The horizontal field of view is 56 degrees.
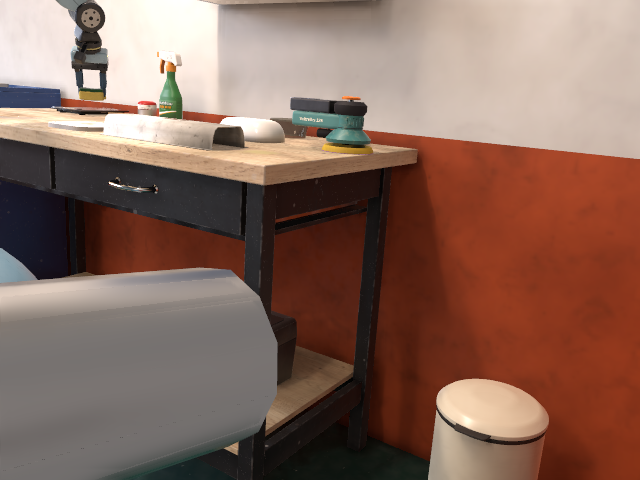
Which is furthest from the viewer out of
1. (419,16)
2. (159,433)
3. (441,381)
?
(441,381)

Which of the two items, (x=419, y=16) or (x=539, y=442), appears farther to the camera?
(x=419, y=16)

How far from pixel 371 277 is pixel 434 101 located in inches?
19.67

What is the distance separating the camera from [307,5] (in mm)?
1736

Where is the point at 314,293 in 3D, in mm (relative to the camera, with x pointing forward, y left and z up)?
(1899, 17, -169)

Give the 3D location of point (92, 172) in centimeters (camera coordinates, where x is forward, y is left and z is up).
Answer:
(146.4, 55.6, 16.5)

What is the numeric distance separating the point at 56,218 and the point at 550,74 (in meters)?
2.037

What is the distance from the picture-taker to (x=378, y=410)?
1836 mm

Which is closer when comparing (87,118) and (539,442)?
(539,442)

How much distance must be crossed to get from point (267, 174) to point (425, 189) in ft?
2.142

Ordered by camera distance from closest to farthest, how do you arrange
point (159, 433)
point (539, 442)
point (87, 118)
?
point (159, 433) → point (539, 442) → point (87, 118)

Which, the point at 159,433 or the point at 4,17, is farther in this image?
the point at 4,17

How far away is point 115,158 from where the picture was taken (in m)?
1.321

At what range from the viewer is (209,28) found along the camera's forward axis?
1.958 meters

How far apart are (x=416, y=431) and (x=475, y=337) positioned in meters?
0.366

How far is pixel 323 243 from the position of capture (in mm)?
1847

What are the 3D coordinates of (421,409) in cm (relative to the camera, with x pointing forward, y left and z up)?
(175.0, -29.6, -49.5)

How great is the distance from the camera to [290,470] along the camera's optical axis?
1680 millimetres

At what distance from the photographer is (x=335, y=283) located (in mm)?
1847

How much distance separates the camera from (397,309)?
1738mm

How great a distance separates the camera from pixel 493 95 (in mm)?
1482

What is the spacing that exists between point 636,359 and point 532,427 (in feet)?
1.080

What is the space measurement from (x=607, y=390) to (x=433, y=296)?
484 mm
